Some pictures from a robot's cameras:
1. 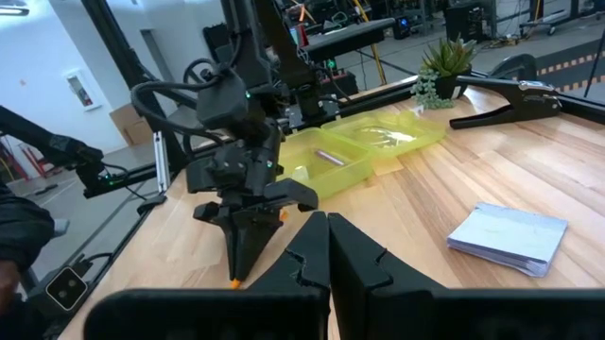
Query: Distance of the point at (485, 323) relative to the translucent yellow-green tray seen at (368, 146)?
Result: Best guess: 44.7 centimeters.
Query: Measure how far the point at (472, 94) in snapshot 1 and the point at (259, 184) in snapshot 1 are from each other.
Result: My estimate is 50.2 centimeters.
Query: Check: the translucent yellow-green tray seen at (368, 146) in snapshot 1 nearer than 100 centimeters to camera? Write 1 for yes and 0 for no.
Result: 1
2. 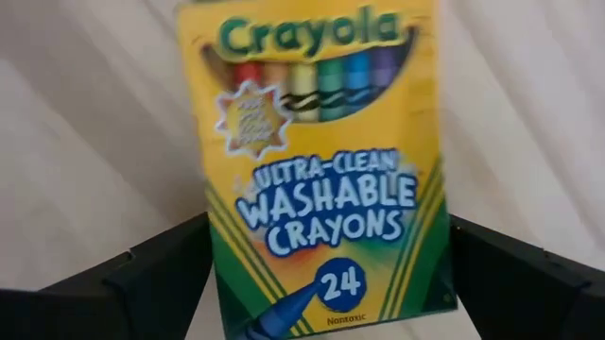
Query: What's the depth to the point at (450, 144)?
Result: 11.1 centimeters.
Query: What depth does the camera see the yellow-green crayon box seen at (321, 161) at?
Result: Approximately 8.2 centimeters.
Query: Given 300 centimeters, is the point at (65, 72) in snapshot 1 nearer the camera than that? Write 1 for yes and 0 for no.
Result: 0
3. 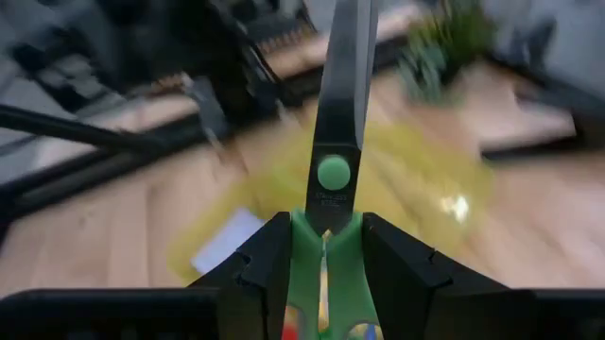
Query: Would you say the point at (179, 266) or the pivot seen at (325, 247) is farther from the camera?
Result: The more distant is the point at (179, 266).
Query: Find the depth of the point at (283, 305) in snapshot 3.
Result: Approximately 8.4 centimeters.
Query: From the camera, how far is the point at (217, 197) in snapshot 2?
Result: It's 8.1 centimeters away.
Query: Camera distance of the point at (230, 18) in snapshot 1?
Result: Depth: 42.6 centimeters.
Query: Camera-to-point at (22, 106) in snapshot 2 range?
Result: It's about 10.1 centimeters away.
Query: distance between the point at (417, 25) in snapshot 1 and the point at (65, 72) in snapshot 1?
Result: Close to 515.6 centimeters.
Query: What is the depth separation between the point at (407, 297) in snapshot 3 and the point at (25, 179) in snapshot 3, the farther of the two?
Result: I'd say 38.5 centimeters.
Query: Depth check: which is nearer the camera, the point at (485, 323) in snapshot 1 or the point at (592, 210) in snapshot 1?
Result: The point at (485, 323) in snapshot 1, I think.
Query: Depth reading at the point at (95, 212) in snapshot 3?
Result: That's 40.9 centimeters.
